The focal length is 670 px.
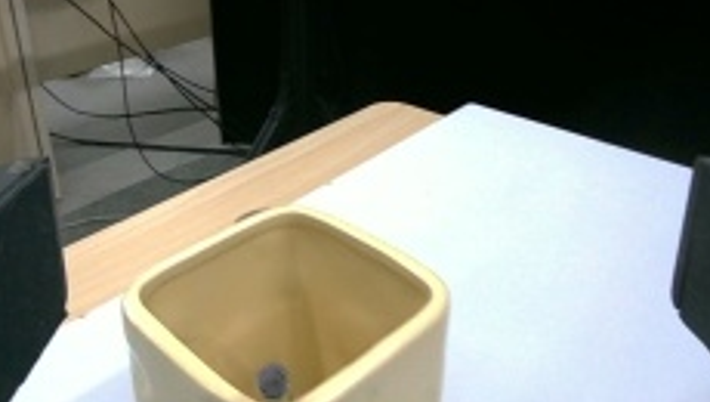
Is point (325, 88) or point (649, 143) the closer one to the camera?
point (649, 143)

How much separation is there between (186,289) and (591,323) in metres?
0.240

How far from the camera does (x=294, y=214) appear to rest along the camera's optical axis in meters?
0.260

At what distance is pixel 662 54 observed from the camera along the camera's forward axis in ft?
3.552

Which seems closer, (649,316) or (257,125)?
(649,316)

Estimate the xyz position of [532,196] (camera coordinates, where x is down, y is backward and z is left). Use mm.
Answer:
(-4, -495, -127)

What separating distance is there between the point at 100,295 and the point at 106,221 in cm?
123.0

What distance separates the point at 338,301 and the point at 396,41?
3.830 feet

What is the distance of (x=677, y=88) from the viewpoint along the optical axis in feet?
3.590

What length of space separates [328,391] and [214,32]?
4.289 ft

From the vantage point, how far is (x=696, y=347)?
1.211ft

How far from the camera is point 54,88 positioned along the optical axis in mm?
2230

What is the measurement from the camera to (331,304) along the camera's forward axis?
0.888 feet

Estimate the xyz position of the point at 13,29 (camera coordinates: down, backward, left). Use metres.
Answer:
(-0.372, -1.387, 0.744)

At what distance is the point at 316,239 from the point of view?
10.25 inches

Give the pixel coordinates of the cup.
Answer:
(288, 384)

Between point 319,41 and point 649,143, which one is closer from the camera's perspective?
point 649,143

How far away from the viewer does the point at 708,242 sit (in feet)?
0.307
